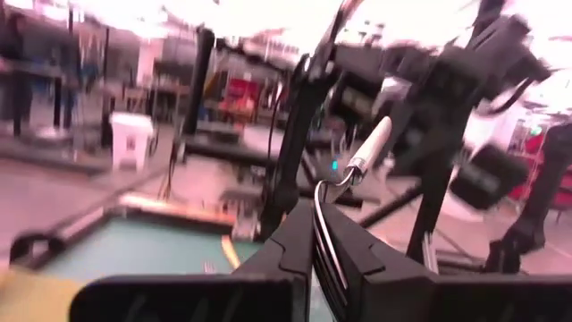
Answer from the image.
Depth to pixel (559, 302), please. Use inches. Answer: 1.4in
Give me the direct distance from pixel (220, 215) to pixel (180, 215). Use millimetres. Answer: 103mm
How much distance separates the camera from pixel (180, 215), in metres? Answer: 0.717m
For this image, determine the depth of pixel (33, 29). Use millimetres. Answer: 3473mm
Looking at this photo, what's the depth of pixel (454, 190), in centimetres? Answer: 27.9cm
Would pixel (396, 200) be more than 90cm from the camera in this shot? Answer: No
